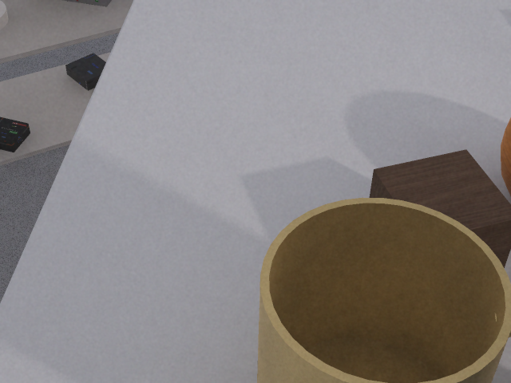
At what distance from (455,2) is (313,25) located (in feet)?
0.357

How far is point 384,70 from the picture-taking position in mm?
517

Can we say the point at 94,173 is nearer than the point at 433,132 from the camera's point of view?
Yes

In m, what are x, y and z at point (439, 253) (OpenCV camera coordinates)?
(0.069, 0.023, 0.306)

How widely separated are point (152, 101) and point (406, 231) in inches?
8.94

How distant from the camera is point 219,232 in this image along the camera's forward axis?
40.9 cm

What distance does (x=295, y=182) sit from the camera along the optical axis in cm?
43.7

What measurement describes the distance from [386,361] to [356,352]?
13mm

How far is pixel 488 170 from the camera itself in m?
0.447

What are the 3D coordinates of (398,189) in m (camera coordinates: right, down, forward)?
(0.064, -0.001, 0.363)

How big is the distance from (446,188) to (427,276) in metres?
0.061

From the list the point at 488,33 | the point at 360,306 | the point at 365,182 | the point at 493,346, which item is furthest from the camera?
the point at 488,33

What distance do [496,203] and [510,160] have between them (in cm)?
4.1

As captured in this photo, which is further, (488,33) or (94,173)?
(488,33)

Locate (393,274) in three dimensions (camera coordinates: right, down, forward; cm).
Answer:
(5.5, 3.3, 32.6)

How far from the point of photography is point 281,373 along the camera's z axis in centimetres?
26.7

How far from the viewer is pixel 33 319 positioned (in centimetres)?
36.7

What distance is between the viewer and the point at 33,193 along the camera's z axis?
160.5 cm

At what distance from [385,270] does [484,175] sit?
0.079 m

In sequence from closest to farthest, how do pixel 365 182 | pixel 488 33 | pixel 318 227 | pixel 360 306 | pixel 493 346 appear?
pixel 493 346 < pixel 318 227 < pixel 360 306 < pixel 365 182 < pixel 488 33

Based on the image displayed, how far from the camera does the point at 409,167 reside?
0.374m

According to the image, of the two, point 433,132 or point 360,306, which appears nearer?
point 360,306

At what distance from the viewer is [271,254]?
282 millimetres
